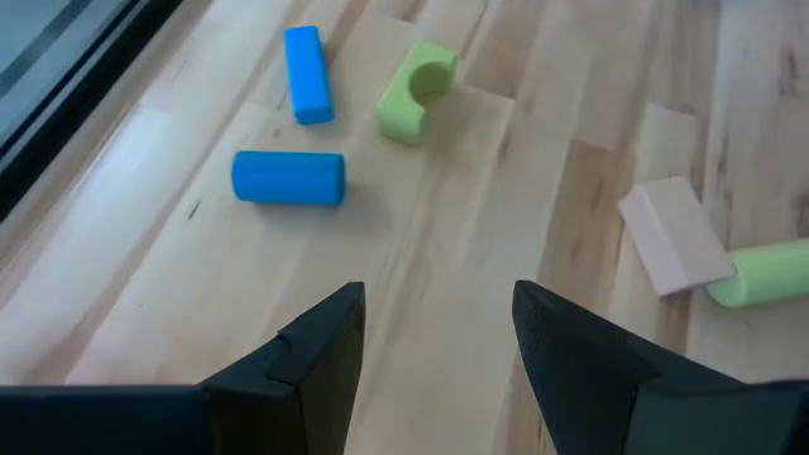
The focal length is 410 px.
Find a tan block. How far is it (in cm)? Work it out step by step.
Position in the image: (673, 234)
Edges: (648, 182), (697, 285)
Apparent size = sqrt((697 - 648)^2 + (285 - 182)^2) = 114 px
True size ≈ 6.1 cm
Distance = focal length * true size / apparent size = 410 * 6.1 / 114 = 21.9 cm
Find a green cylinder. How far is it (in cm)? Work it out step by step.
Position in the image: (765, 274)
Edges: (754, 246), (763, 302)
Apparent size = sqrt((763 - 754)^2 + (302 - 246)^2) = 57 px
True size ≈ 3.0 cm
Distance = focal length * true size / apparent size = 410 * 3.0 / 57 = 21.6 cm
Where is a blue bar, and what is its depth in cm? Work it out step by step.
Position in the image: (305, 73)
Edges: (286, 78), (325, 71)
Apparent size = sqrt((325 - 286)^2 + (78 - 71)^2) = 40 px
True size ≈ 2.7 cm
Distance = focal length * true size / apparent size = 410 * 2.7 / 40 = 27.7 cm
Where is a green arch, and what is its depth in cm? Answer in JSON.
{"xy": [416, 89], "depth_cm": 27.1}
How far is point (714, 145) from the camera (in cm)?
27.5
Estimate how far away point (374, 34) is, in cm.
31.3
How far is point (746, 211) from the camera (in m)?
0.256
